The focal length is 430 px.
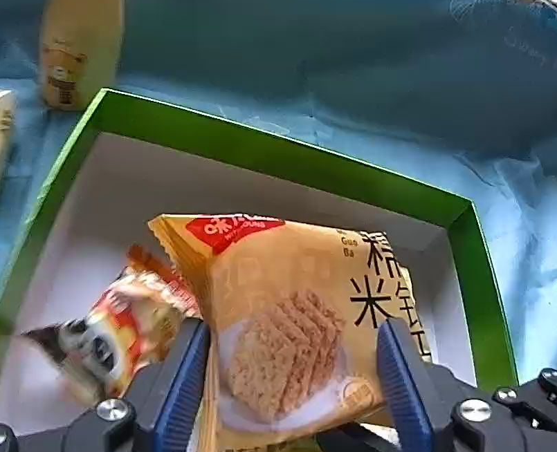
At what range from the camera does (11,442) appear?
6.5cm

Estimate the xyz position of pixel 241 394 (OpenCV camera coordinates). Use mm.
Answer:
(-10, 43, 102)

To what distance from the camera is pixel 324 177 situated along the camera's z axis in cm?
28.2

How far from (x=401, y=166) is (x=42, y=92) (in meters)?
0.337

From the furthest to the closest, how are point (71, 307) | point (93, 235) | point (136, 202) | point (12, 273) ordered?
point (136, 202)
point (93, 235)
point (71, 307)
point (12, 273)

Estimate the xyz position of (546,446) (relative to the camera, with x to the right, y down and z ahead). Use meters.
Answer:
(0.055, 0.046, 0.066)

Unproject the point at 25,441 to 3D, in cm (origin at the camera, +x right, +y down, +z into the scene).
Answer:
(-5.4, 4.6, 7.0)

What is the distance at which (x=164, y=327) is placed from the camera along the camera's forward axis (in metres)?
0.195

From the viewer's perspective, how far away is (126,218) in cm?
26.8

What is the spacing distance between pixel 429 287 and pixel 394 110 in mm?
216

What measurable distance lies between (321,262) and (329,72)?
0.346m

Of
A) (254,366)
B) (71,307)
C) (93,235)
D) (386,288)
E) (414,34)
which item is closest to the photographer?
(254,366)

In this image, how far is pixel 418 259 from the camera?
32.8 centimetres

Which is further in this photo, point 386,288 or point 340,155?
point 340,155

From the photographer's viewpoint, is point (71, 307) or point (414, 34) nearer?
point (71, 307)

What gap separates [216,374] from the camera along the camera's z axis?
0.341 ft

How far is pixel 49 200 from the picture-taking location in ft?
0.622

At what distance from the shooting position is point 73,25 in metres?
0.256

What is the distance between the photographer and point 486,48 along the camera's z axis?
0.453m

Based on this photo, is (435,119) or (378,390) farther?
(435,119)

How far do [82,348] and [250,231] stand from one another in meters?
0.111

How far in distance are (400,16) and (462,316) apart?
1.078ft

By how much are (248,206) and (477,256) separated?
0.539 ft
